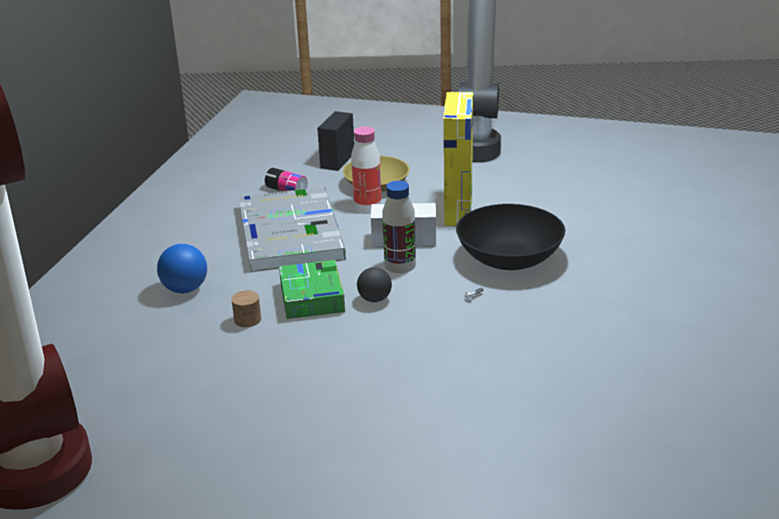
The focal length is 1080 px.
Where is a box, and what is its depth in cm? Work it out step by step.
Location: (336, 140)
Edge pixels: (334, 111), (337, 170)
Apparent size = sqrt((337 - 334)^2 + (170 - 111)^2) = 59 px
True size: about 10.0 cm
Depth = focal length * true size / apparent size = 1080 * 10.0 / 59 = 183.1 cm
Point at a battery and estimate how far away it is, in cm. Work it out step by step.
Location: (285, 180)
Edge pixels: (265, 176), (307, 187)
Apparent size = sqrt((307 - 265)^2 + (187 - 176)^2) = 43 px
True size: about 6.9 cm
Depth = focal length * true size / apparent size = 1080 * 6.9 / 43 = 173.3 cm
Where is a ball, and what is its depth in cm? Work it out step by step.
Location: (374, 285)
Edge pixels: (374, 267), (374, 302)
Apparent size = 302 - 267 = 35 px
True size: about 4.5 cm
Depth = focal length * true size / apparent size = 1080 * 4.5 / 35 = 138.9 cm
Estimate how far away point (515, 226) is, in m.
1.546
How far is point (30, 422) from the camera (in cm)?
106.8
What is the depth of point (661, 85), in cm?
427.3
